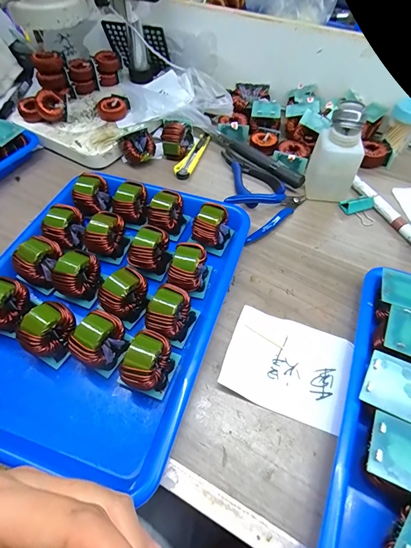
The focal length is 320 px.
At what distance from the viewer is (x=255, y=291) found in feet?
1.21

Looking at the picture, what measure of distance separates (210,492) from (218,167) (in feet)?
1.38

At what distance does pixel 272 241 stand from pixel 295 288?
0.253 ft

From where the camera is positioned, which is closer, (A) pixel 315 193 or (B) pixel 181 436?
(B) pixel 181 436

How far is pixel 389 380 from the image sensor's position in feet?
0.87

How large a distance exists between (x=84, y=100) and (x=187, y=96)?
0.18 meters

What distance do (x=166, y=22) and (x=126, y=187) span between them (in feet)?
1.31

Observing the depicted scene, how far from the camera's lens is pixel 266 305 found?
35.8 cm

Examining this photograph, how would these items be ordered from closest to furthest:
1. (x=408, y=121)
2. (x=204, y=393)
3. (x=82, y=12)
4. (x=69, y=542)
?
(x=69, y=542) < (x=204, y=393) < (x=82, y=12) < (x=408, y=121)

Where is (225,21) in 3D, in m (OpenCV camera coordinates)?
(0.034, -0.435, 0.553)

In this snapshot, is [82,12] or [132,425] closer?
[132,425]

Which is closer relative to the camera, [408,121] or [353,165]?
[353,165]

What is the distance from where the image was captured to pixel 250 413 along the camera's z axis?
0.29 meters

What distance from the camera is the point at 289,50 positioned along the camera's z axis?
0.53 meters

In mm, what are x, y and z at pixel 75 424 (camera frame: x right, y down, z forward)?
(-115, 133, 282)

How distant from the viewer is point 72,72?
542 mm

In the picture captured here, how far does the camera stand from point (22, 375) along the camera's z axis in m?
0.31

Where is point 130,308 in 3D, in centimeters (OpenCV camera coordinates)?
(-7.8, 3.6, 33.2)

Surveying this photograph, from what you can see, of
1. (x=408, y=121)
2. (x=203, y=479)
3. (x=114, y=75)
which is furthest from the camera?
(x=114, y=75)

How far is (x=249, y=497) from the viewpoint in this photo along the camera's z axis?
254 millimetres

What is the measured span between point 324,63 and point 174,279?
17.85 inches

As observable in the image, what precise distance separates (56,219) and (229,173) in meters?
0.27

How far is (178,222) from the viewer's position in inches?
16.16
